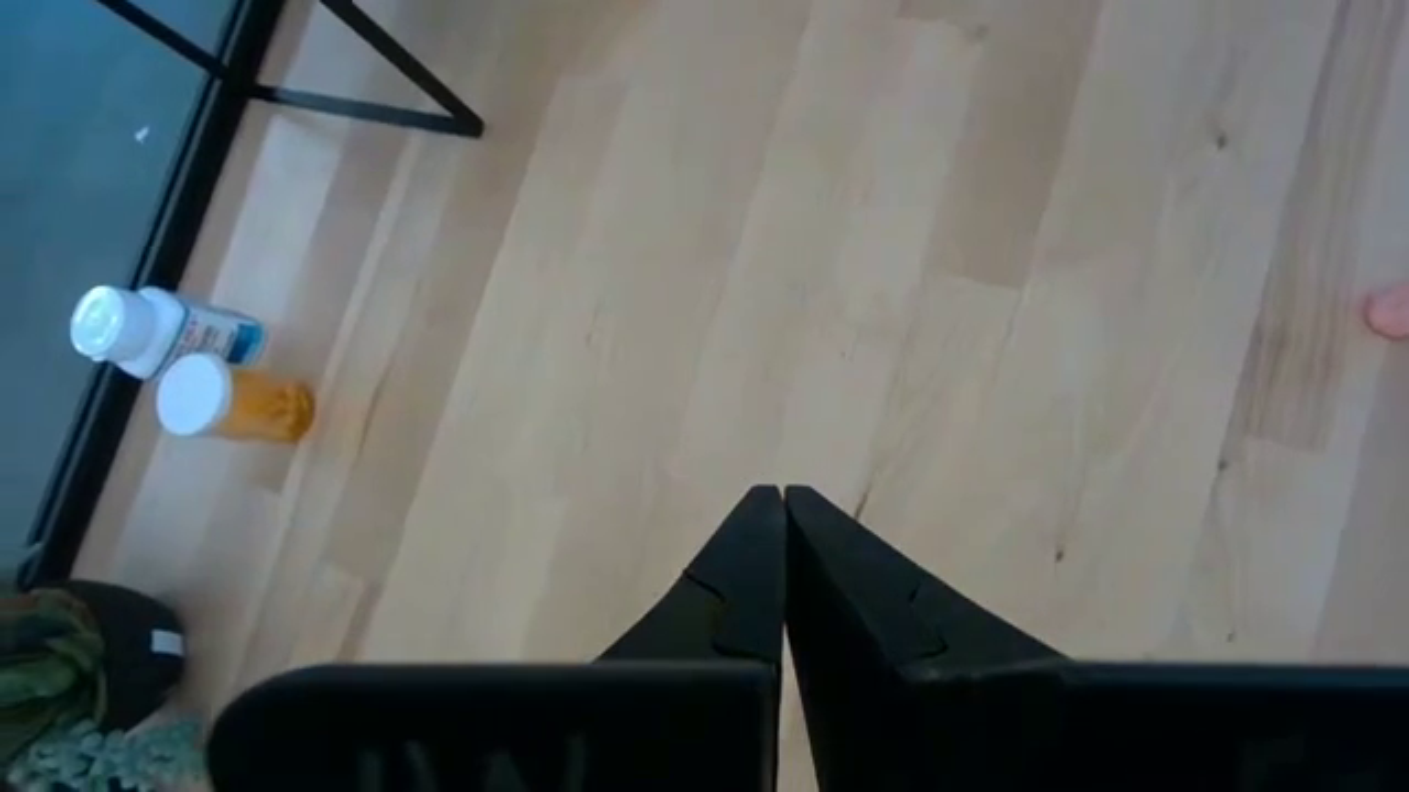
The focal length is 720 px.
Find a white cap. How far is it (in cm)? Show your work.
Location: (199, 383)
Opposite edges: (194, 355), (194, 434)
Size in pixels = 434 − 355 = 79 px
Real size ≈ 4.4 cm
Distance from the camera = focal length × real size ÷ size in pixels = 720 × 4.4 ÷ 79 = 40.1 cm
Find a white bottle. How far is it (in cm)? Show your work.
Location: (135, 328)
Opposite edges: (154, 375), (178, 297)
Size in pixels = √((178 − 154)² + (375 − 297)²) = 82 px
Real size ≈ 4.7 cm
Distance from the camera = focal length × real size ÷ size in pixels = 720 × 4.7 ÷ 82 = 41.3 cm
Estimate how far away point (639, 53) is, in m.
0.41
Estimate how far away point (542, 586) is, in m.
0.38
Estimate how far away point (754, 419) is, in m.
0.36
